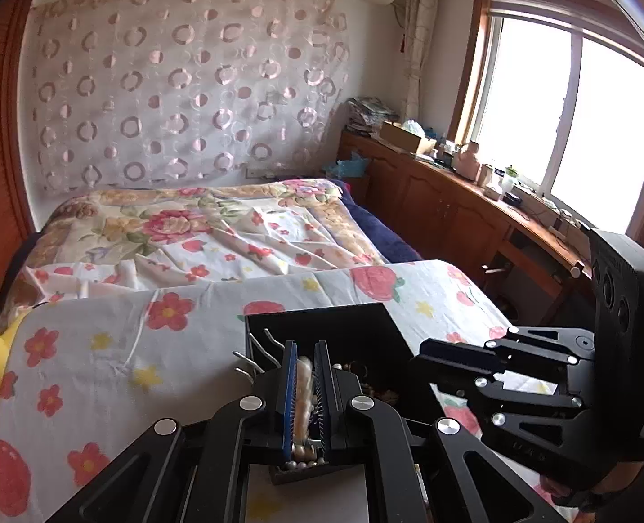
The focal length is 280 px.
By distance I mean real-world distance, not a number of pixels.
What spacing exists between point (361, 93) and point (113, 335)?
2.323 metres

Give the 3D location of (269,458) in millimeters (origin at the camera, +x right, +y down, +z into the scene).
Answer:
(-14, 55, 62)

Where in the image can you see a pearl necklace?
(303, 397)

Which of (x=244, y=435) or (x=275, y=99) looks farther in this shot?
(x=275, y=99)

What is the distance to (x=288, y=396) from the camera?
82 millimetres

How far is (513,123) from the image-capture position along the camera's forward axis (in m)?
1.341

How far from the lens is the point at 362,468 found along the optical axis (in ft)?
0.569

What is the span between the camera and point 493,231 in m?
1.166

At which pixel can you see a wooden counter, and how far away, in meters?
(465, 208), 1.294 meters

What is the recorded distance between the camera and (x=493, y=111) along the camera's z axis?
4.771 feet

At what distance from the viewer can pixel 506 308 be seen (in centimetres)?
133.9

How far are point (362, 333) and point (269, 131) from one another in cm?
191.2

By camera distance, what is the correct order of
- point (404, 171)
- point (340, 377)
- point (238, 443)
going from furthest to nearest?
point (404, 171) > point (340, 377) > point (238, 443)

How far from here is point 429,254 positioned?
5.035ft

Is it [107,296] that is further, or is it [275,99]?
[275,99]

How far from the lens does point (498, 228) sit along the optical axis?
3.726 ft

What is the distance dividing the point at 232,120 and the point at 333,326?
6.121ft

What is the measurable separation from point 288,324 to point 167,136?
1839 millimetres

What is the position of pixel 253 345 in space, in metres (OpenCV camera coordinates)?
(-0.050, 0.062, 0.193)
